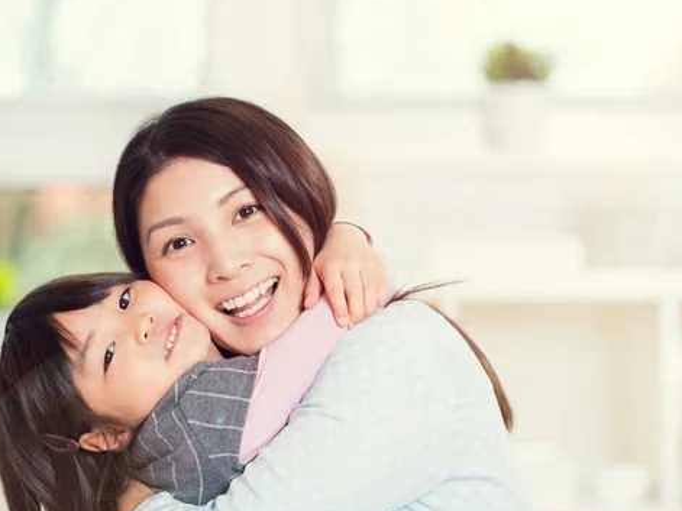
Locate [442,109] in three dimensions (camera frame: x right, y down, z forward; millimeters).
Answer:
(272, -392, 3098)

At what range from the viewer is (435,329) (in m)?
1.19

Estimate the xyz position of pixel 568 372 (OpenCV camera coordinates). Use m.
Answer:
(0.59, 0.30, 2.99)

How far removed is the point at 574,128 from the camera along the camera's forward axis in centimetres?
309

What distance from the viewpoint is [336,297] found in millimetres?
1253

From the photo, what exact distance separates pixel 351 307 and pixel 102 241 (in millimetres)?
2034

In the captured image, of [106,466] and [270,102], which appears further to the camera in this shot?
[270,102]

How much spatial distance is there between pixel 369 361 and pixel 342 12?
6.99 ft

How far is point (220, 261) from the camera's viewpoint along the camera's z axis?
4.25 ft

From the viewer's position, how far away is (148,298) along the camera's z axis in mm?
1287

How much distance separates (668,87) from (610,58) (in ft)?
0.59

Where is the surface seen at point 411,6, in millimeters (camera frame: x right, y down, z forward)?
(192, -673, 3124)

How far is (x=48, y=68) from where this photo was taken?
3.16m

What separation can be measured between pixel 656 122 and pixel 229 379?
220cm

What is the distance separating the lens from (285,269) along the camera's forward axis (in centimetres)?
134

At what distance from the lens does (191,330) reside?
129 centimetres

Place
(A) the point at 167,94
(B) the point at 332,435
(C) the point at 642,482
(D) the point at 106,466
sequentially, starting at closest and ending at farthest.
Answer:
(B) the point at 332,435
(D) the point at 106,466
(C) the point at 642,482
(A) the point at 167,94

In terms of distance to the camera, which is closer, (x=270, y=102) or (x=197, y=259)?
(x=197, y=259)

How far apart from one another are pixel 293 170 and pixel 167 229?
16cm

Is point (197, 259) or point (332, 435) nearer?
point (332, 435)

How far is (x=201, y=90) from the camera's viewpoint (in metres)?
3.07

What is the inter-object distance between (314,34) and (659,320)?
3.89ft

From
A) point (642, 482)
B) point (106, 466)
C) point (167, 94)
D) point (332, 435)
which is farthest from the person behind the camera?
point (167, 94)
